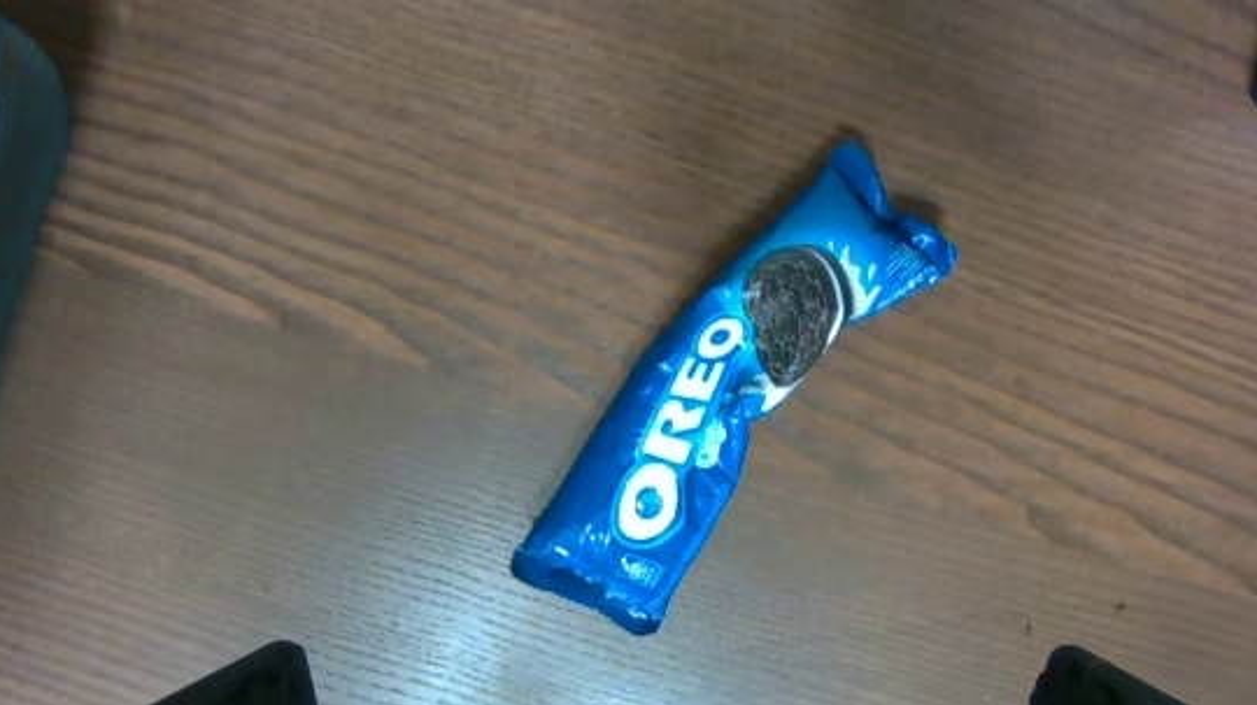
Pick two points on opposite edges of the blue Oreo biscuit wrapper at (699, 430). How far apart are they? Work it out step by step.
True span ≈ 18.5 cm
Edge pixels: (565, 594), (887, 202)
Span in pixels = √((887 - 565)² + (594 - 202)²) = 507 px
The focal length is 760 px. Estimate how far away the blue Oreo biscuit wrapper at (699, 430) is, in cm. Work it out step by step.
Depth = focal length · true span / span in pixels = 760 · 18.5 / 507 = 27.7 cm
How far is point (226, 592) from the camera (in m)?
0.30
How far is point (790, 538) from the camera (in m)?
0.30
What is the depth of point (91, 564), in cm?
29.4
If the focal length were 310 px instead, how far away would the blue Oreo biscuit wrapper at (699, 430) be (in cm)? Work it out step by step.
Depth = focal length · true span / span in pixels = 310 · 18.5 / 507 = 11.3 cm
